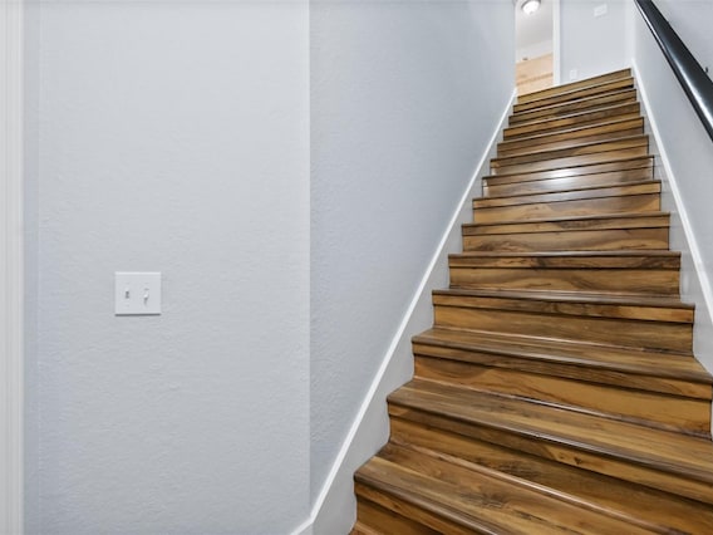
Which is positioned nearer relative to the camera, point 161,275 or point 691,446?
point 161,275

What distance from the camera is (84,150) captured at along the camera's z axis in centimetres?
81

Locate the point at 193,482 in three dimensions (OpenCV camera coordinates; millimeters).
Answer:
(-415, 548, 943)

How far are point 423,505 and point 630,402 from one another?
725 millimetres

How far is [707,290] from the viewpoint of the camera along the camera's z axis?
123 centimetres

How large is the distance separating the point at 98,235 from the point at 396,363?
1.10 meters

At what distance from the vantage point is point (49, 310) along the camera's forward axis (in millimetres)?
765

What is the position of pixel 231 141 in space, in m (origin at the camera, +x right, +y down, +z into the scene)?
(-0.33, -0.33, 0.98)

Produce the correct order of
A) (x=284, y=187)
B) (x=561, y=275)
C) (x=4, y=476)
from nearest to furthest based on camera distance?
(x=4, y=476)
(x=284, y=187)
(x=561, y=275)

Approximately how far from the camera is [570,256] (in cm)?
172

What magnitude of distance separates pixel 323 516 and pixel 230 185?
0.99 metres

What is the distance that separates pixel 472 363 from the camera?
1.49m

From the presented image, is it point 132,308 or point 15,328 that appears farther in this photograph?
point 132,308

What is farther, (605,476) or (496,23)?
(496,23)

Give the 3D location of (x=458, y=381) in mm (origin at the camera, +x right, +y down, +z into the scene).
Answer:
(405, 453, 1525)

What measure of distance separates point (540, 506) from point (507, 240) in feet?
4.39

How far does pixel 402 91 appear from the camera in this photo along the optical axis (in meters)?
1.64

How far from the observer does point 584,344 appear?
147cm

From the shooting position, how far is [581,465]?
109cm

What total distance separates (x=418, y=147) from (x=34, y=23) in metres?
1.41

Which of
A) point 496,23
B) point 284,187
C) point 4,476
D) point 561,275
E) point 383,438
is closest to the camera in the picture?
point 4,476

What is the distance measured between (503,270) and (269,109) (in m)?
1.35

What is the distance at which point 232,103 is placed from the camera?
0.98 metres
